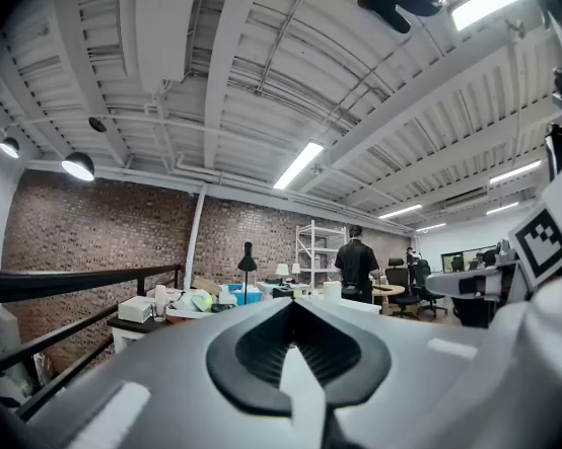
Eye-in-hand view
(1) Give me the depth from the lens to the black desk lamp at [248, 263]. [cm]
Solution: 97.4cm
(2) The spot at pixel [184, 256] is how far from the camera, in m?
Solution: 2.514m
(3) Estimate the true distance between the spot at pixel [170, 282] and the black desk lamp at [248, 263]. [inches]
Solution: 81.4in
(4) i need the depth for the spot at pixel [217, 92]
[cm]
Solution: 130.7cm
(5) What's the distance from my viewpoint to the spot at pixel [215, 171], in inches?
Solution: 99.6in
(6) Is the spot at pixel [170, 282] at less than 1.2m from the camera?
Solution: nope
